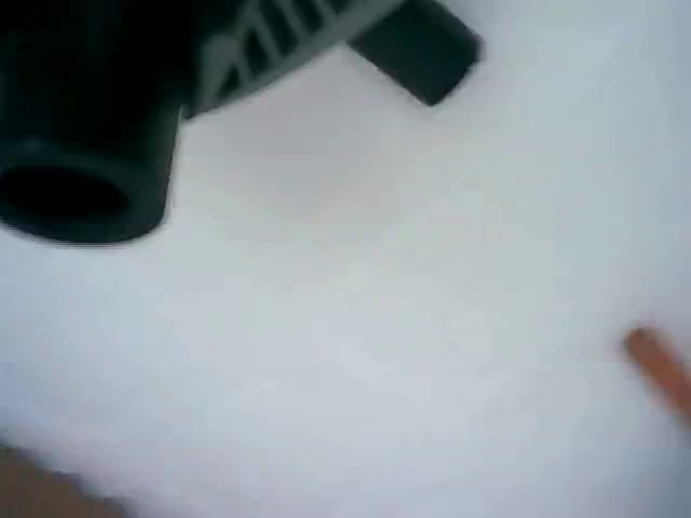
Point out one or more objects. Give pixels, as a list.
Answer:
- black sleeve [81,151]

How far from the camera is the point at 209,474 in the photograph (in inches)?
8.08

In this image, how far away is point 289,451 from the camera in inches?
8.49
